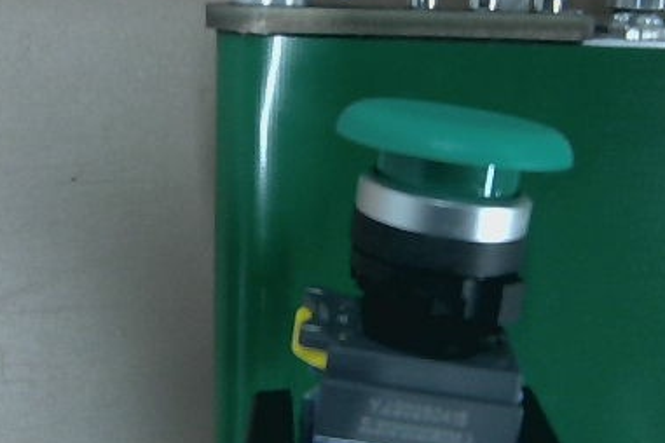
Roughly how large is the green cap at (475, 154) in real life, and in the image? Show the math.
Real span: about 4.0 cm
Edges: (341, 135), (567, 167)
Apparent span = sqrt((567 - 341)^2 + (167 - 135)^2) = 228 px
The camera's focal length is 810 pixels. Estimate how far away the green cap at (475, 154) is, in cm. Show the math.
Depth = focal length * real span / apparent span = 810 * 4.0 / 228 = 14.2 cm
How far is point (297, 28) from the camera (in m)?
0.16
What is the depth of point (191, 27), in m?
0.23
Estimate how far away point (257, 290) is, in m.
0.18
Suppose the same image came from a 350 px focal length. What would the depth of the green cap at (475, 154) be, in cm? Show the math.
Depth = focal length * real span / apparent span = 350 * 4.0 / 228 = 6.1 cm
